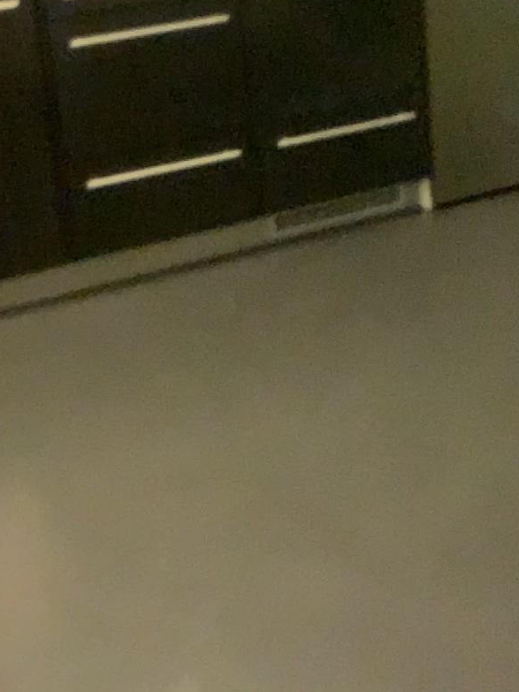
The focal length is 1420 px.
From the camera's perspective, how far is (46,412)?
10.5ft

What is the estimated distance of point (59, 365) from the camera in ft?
11.2

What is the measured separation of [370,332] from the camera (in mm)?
3465

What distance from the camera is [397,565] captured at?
2.57 metres

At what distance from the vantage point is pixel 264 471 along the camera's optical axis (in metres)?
2.90

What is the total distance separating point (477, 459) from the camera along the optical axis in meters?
2.88

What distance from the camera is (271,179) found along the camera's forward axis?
402 centimetres

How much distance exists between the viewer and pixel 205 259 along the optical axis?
13.0ft

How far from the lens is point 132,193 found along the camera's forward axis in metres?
3.83

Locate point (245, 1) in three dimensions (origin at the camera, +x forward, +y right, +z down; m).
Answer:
(3.77, -0.04, -0.93)

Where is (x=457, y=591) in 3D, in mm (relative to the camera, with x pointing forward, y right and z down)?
(2479, 333, 408)
